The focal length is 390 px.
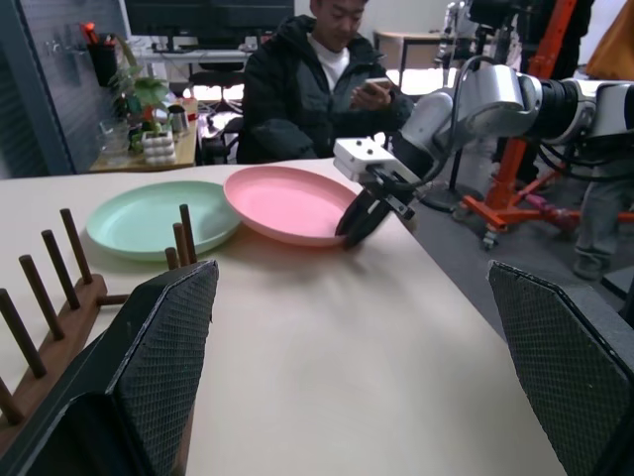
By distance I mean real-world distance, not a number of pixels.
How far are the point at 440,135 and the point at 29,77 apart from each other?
0.979 m

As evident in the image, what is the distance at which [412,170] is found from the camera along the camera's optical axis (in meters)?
0.429

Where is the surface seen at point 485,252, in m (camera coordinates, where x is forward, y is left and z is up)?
(1.644, -0.707, -0.046)

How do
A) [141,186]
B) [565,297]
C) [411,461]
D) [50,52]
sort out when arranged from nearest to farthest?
1. [565,297]
2. [411,461]
3. [141,186]
4. [50,52]

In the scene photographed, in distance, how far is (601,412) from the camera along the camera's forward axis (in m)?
0.064

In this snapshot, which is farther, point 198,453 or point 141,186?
point 141,186

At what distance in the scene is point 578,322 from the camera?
7.0 centimetres

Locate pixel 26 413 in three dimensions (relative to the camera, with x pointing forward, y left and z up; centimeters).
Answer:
(25.8, 19.7, -11.5)

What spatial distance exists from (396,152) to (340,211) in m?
0.145

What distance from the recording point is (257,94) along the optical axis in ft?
3.355

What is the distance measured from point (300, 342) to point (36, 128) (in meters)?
1.000

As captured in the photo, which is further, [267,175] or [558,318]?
[267,175]

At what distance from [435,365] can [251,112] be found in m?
0.895

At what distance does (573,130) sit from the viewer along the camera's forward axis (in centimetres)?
41.1

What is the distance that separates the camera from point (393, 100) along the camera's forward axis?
1067 mm

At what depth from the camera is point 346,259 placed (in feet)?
1.501

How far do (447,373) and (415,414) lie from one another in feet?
0.168

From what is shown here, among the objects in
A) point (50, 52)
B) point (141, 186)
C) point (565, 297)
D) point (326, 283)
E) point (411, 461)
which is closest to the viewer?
point (565, 297)

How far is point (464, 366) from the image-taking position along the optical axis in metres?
0.321

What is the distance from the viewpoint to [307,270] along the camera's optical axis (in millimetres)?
436

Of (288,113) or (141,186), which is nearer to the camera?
(141,186)

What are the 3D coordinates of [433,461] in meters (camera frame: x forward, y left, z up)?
(0.251, -0.074, -0.143)

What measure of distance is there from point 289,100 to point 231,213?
24.62 inches
